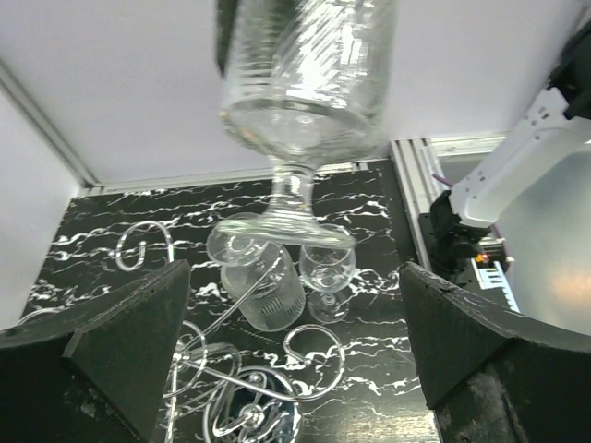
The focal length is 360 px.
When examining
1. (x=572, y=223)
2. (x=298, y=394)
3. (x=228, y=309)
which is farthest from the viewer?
(x=572, y=223)

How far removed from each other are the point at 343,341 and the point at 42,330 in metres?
0.548

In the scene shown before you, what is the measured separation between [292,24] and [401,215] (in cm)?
63.2

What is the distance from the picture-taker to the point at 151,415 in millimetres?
113

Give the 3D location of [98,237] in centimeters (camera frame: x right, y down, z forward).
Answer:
(-41.7, 2.7, 75.1)

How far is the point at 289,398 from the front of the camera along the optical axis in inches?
20.77

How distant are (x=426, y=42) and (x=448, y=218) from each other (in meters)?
0.339

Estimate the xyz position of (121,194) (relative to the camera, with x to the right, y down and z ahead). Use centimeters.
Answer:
(-40.1, -7.0, 81.8)

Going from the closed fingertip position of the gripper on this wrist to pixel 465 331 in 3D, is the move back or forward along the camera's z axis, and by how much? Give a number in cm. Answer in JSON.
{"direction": "back", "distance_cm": 5.7}

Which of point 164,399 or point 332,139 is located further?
point 164,399

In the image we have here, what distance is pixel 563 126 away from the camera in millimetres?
372

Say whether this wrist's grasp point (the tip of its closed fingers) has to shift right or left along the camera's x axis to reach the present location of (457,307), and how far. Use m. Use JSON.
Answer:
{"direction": "right", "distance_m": 0.045}

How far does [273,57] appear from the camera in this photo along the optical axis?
0.418ft

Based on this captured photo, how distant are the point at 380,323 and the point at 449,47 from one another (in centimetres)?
51.2

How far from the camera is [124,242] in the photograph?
2.422 ft

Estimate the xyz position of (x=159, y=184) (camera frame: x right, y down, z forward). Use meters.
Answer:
(-0.317, -0.094, 0.829)

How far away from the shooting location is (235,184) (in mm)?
801

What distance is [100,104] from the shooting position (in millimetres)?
718

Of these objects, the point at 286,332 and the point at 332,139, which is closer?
the point at 332,139

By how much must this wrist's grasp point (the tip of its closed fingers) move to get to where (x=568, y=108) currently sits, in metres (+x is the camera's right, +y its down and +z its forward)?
(0.279, -0.138, 0.214)

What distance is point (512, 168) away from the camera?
17.06 inches

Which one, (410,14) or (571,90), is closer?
(571,90)

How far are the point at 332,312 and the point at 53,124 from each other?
690 millimetres

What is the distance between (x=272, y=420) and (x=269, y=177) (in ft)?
1.590

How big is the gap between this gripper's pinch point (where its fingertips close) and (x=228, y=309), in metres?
0.505

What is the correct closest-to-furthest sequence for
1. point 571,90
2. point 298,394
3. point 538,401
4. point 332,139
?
point 538,401 < point 332,139 < point 571,90 < point 298,394

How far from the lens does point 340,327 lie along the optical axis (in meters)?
0.596
